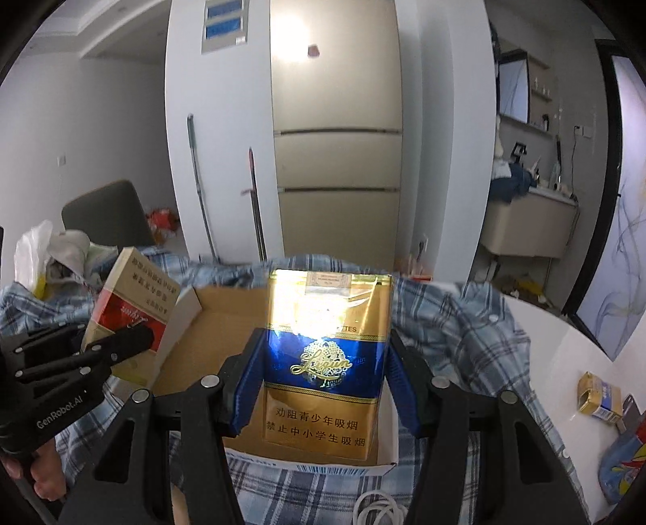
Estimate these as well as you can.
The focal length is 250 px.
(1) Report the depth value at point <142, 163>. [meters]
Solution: 2.213
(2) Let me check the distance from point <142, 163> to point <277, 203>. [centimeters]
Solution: 217.1
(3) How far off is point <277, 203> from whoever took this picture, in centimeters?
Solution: 155.0
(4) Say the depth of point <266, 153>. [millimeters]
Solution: 1386
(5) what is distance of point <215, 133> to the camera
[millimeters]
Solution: 1321
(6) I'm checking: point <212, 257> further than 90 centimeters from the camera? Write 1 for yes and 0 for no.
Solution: 1
